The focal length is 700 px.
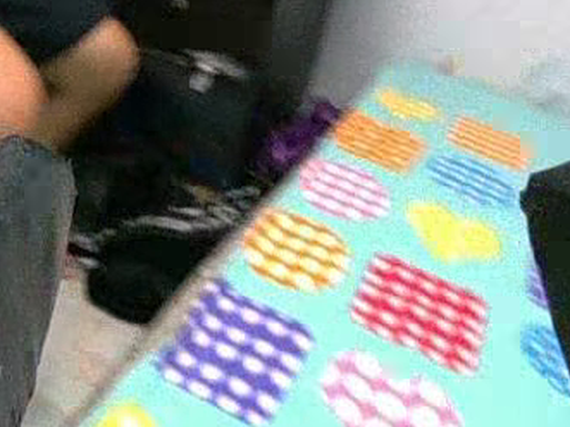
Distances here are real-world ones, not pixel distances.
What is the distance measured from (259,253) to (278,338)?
0.120 metres

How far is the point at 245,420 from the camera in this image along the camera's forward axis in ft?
1.859

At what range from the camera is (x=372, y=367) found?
65.3cm

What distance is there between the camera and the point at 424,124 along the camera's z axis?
1119mm

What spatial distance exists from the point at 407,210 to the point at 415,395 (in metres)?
0.304

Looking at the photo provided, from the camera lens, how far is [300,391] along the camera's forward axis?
60.7 cm

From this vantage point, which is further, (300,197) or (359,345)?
(300,197)

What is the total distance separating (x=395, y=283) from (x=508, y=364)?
0.443ft

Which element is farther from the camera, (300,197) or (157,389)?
(300,197)

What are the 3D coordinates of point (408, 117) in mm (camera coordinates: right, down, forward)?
(198, -153, 1128)

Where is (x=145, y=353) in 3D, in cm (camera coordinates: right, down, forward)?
(-11.7, 11.6, 59.4)

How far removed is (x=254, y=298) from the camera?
688 mm

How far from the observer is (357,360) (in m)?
0.656

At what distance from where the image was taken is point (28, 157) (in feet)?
0.277

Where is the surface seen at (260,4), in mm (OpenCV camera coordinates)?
(-36, -318, 1049)

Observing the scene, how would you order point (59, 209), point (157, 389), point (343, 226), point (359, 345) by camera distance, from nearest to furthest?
point (59, 209) < point (157, 389) < point (359, 345) < point (343, 226)

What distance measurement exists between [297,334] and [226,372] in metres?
0.088

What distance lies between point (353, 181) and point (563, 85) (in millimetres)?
602

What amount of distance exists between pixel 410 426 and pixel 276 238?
0.251 meters

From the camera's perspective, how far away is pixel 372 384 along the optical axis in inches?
25.07

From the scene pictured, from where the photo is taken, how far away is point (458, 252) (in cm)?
84.9

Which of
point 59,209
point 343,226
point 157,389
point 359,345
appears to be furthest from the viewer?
point 343,226
